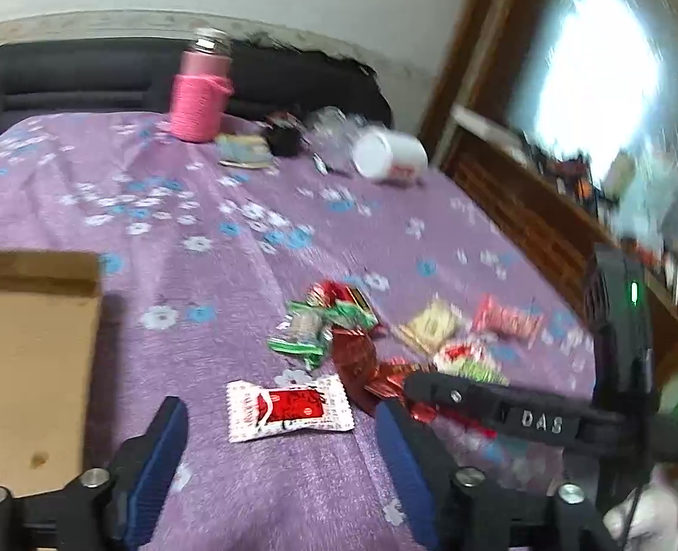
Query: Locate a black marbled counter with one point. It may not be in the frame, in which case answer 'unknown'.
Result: unknown
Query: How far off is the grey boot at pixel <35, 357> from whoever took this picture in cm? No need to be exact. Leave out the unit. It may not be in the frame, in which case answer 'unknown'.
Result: unknown
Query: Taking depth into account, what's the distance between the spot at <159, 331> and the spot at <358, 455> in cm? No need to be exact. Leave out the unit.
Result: 16
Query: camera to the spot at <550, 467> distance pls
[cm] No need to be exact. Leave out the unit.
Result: 26
